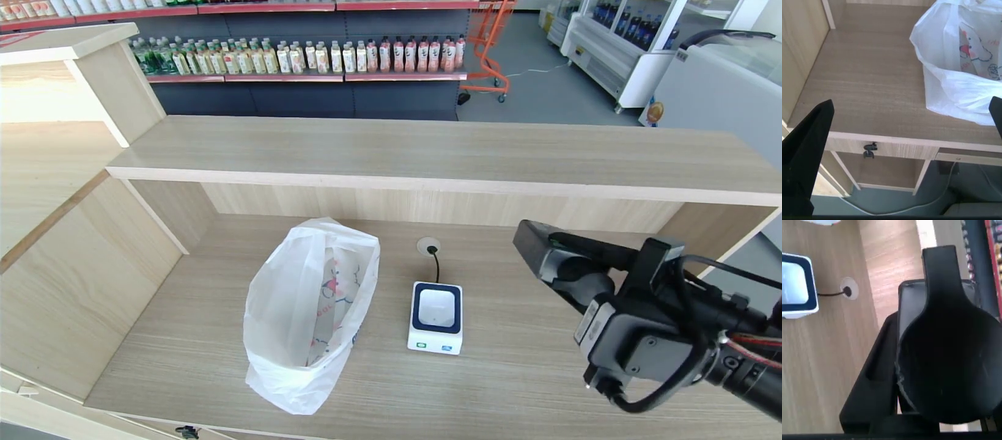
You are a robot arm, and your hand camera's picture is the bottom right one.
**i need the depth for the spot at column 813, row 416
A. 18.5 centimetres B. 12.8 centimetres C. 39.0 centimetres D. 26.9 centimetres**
C. 39.0 centimetres

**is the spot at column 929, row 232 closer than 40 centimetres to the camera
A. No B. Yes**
B. Yes

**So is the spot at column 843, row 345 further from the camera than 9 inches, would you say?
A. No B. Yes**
B. Yes

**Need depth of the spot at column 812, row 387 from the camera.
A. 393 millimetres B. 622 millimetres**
A. 393 millimetres

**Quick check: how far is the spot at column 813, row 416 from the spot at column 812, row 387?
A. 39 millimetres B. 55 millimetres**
B. 55 millimetres

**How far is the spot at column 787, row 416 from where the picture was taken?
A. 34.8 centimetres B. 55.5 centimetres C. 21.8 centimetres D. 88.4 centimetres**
A. 34.8 centimetres

